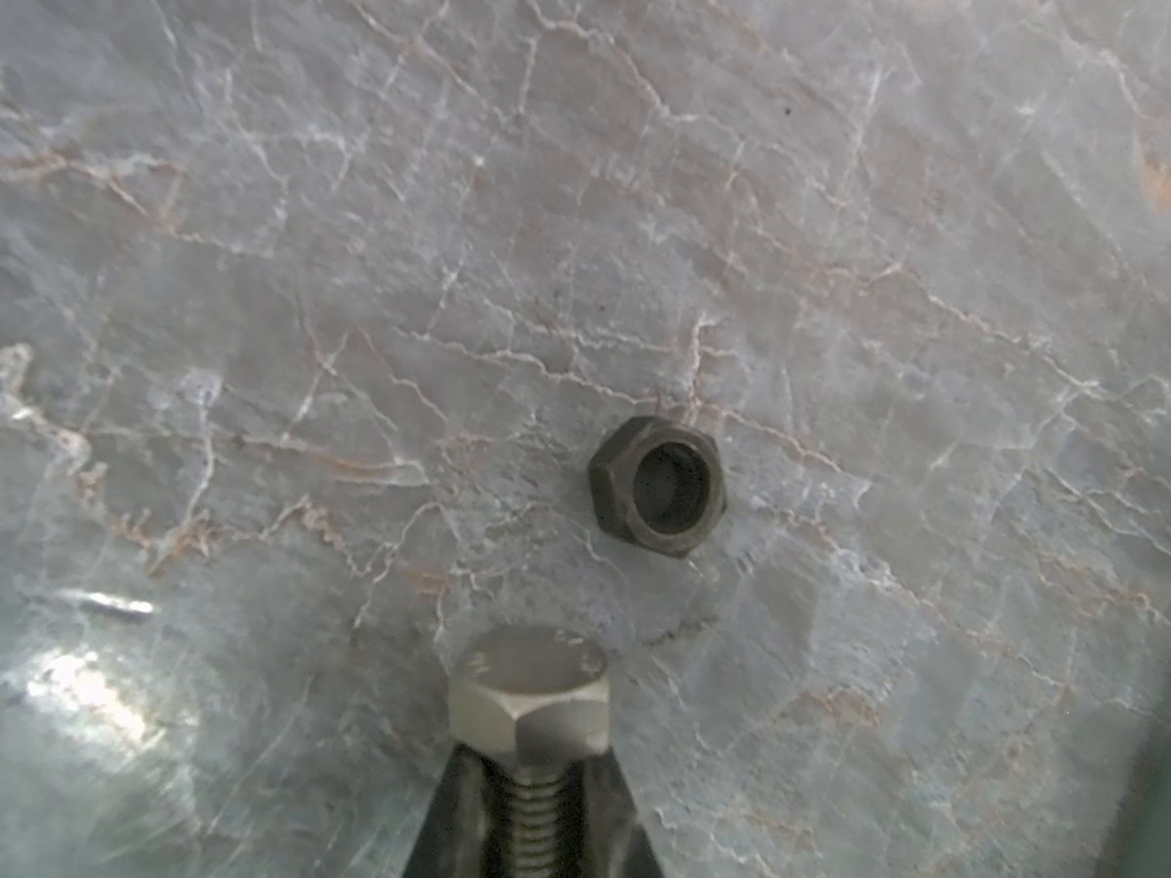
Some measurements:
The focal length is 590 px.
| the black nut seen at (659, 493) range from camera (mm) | 108 |
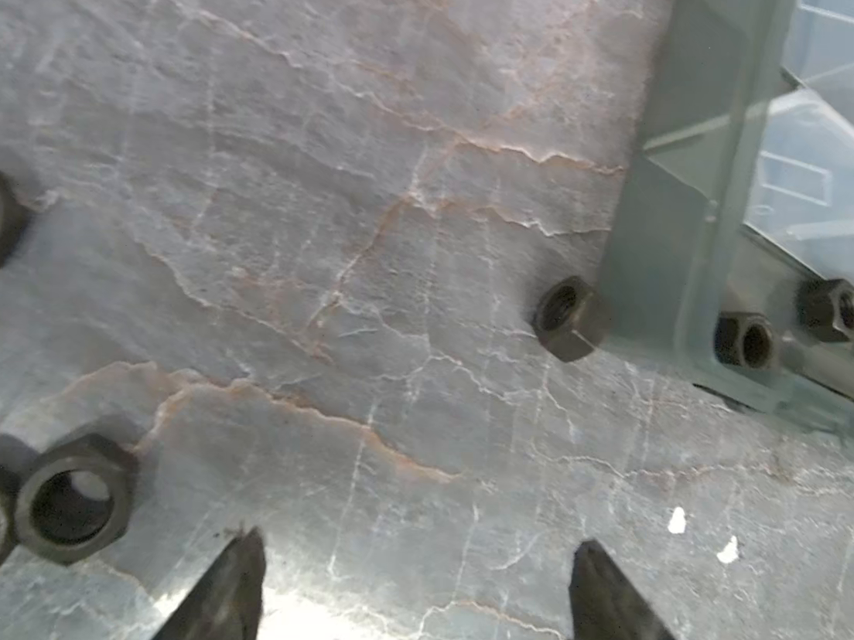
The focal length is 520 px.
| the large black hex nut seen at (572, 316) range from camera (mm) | 146 |
